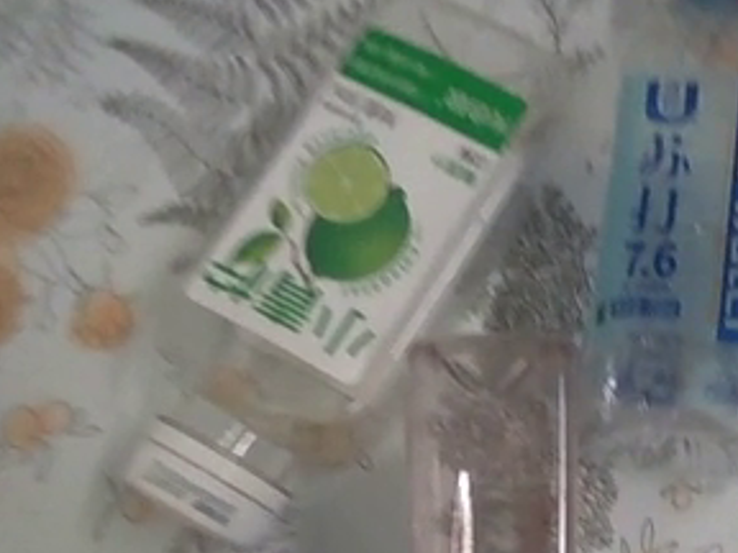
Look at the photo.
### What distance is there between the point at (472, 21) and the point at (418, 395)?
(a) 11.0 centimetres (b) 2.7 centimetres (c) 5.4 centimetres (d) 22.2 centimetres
a

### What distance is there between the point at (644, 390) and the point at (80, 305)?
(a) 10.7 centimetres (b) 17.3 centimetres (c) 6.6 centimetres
b

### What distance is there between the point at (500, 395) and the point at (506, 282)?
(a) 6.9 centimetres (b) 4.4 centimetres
a

